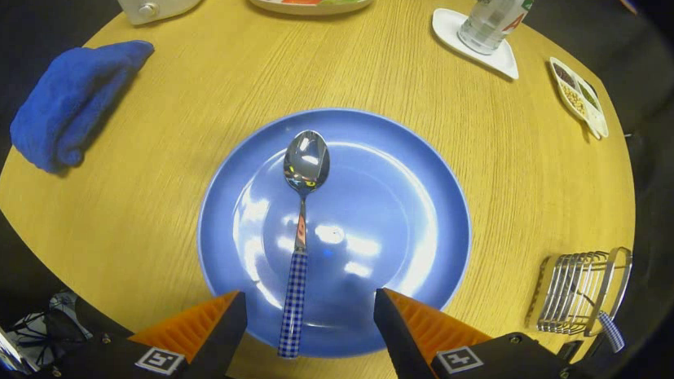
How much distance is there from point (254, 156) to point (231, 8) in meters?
0.311

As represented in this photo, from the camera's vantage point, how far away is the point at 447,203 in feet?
0.669

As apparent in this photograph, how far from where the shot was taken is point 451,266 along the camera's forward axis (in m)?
0.188

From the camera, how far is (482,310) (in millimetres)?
200

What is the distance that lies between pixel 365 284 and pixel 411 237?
0.180ft

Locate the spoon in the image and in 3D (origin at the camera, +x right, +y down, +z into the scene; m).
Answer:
(300, 214), at (-0.027, 0.022, 0.198)

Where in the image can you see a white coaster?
[501,61]

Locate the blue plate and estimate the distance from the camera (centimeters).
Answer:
[407,214], 20.7 centimeters

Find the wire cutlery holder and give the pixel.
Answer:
(578,292)

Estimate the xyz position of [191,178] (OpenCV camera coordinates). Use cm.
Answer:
(-12.6, -1.1, 20.8)

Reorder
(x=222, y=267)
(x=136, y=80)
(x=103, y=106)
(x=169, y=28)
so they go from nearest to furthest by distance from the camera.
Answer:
(x=222, y=267) < (x=103, y=106) < (x=136, y=80) < (x=169, y=28)

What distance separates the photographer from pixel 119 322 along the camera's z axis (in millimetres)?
158

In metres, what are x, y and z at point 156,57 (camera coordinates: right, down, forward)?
(-0.232, -0.202, 0.249)

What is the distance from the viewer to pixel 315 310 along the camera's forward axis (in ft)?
0.588

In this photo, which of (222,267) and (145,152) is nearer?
(222,267)

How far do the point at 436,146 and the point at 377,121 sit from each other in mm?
72

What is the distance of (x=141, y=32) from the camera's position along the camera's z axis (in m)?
0.265

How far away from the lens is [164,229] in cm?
19.3

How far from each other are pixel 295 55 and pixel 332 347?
32.1 centimetres

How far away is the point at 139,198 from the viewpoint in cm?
19.8

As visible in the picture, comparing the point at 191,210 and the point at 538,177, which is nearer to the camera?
the point at 191,210

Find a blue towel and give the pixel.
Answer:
[72,100]

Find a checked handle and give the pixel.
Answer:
(612, 333)
